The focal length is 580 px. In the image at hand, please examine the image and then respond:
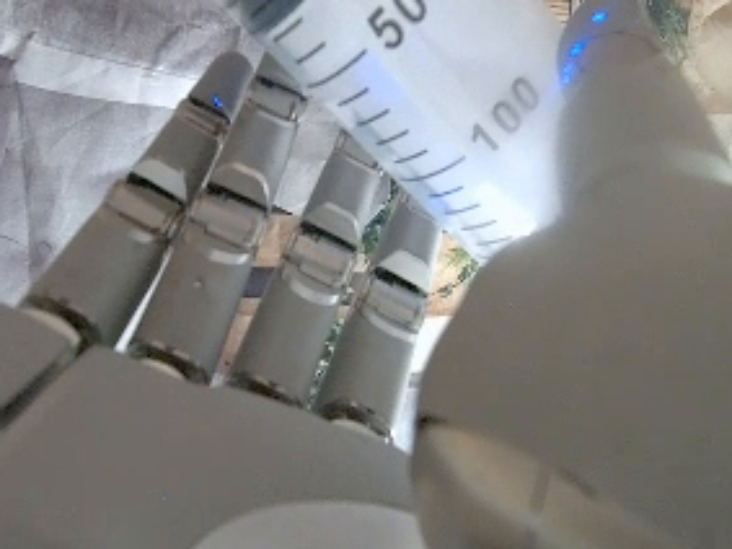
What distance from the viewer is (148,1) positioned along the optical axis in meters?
0.477

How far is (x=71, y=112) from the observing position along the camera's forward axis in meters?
0.475

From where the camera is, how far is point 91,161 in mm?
489

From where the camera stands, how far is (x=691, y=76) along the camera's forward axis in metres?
0.629

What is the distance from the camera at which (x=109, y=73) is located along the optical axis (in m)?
0.476

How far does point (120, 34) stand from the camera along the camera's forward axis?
0.473m

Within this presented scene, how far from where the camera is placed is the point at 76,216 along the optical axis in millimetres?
498

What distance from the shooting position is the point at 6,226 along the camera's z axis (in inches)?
19.02

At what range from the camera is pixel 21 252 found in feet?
1.618
